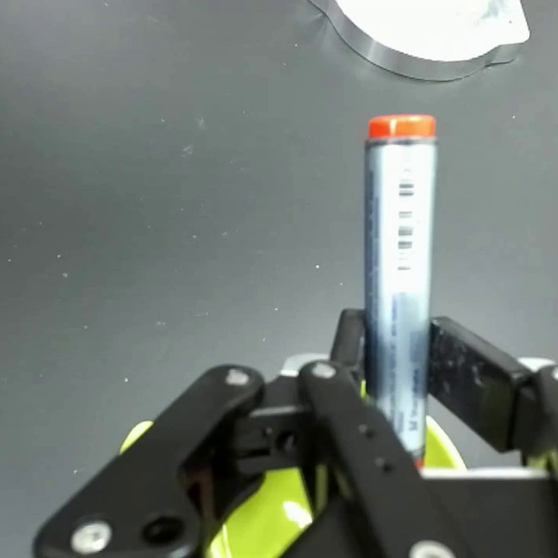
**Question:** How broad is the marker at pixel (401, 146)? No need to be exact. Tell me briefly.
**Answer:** In reality, the marker at pixel (401, 146) is 17 mm wide.

